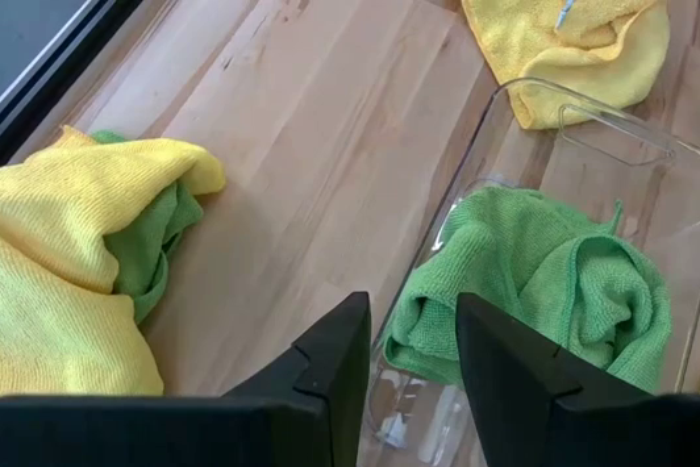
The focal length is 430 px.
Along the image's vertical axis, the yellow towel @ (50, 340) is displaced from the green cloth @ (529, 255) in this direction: down.
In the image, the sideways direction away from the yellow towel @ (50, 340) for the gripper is right.
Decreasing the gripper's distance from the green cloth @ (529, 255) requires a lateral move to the right.
